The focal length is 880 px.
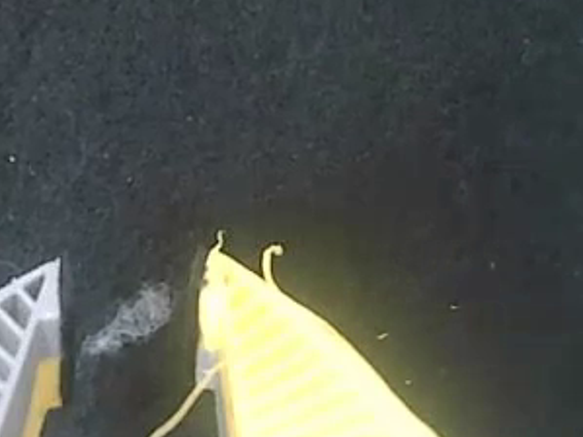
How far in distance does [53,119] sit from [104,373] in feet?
0.142

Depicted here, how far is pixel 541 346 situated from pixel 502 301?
0.034 ft

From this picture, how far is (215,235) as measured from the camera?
0.493 ft

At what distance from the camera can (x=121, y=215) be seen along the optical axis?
0.482 ft

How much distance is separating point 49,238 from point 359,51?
0.062m

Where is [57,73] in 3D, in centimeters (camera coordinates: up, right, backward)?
(2.4, -3.9, -14.4)

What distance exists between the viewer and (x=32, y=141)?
0.470ft

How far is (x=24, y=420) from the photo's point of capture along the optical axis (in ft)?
0.344

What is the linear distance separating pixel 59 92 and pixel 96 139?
0.010 meters

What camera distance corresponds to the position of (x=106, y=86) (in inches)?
5.74

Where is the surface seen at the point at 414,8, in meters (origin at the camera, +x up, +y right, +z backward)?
(0.036, 0.021, -0.156)

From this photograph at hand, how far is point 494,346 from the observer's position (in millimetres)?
161

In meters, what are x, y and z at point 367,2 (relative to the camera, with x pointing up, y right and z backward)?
(0.037, 0.013, -0.155)

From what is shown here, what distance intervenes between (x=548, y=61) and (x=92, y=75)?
7.9 cm

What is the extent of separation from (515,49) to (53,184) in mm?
83

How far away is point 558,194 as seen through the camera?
16.3 cm

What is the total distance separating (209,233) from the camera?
0.492 feet

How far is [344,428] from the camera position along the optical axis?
9.4 cm
